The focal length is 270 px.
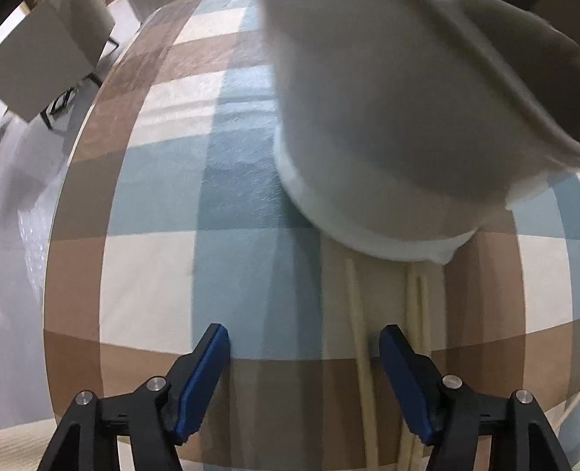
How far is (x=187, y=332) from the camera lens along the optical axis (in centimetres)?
12.3

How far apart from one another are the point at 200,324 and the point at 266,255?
4.9 cm

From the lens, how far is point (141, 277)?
0.434 feet

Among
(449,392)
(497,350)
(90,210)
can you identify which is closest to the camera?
(449,392)

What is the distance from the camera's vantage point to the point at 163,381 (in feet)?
0.241

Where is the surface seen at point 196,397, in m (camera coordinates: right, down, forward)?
(-0.033, 0.055, 0.077)

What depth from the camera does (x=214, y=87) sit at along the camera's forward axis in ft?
0.560

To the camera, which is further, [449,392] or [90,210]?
[90,210]

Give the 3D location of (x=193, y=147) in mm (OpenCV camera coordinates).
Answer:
(-60, -56, 155)

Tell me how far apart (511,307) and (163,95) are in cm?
28.4

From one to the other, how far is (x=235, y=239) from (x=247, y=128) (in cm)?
7.2

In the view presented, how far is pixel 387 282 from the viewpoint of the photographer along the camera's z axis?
5.01 inches

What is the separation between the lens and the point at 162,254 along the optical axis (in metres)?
0.136

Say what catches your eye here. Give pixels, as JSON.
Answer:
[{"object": "chair", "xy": [42, 62]}, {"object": "grey two-compartment utensil holder", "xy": [413, 110]}]

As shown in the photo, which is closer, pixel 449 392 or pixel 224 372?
pixel 449 392

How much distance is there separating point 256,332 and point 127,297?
77mm

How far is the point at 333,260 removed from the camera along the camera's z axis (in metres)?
0.131

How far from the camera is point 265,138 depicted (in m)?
0.154
